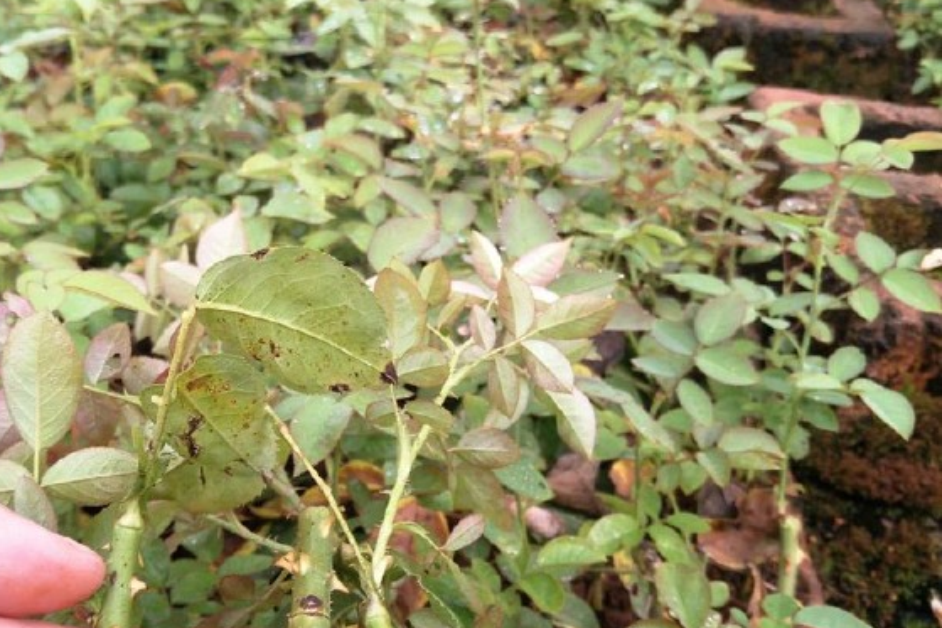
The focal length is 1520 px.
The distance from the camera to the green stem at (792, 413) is 52cm.
